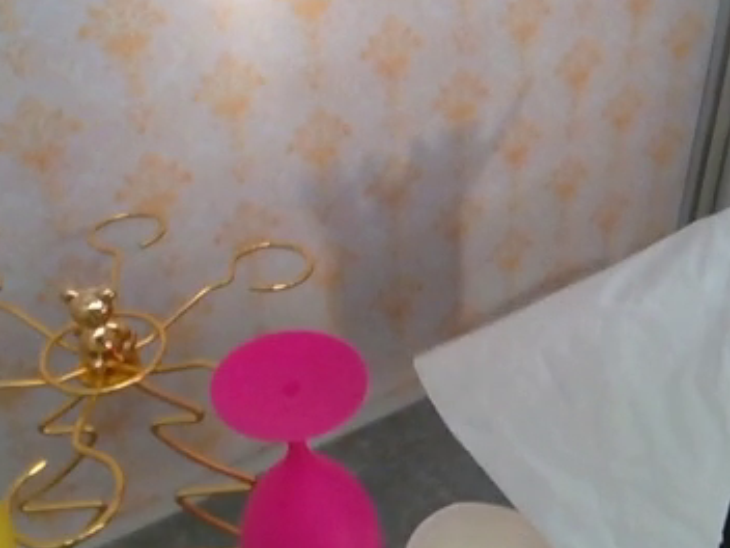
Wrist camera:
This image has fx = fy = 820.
Of pixel column 256, row 536 and pixel column 471, row 106, which one is farther from the camera?
Pixel column 471, row 106
What's the camera depth reading for pixel column 339, row 353? (in inches) Round it.
~16 in
At what distance from the camera does pixel column 527, row 370 appear? (in inches) Round it.
~10 in
Is pixel column 683, row 34 farther from the camera than pixel column 135, row 472?
Yes
Check: pixel column 349, row 34 nearer than 20 in to camera?
No
So how far is pixel column 135, row 472 from pixel column 471, row 106? (in inches) Round it.
~17 in
How far does pixel column 683, row 34 sit from pixel column 256, row 536? (in inches) Round it.
~27 in
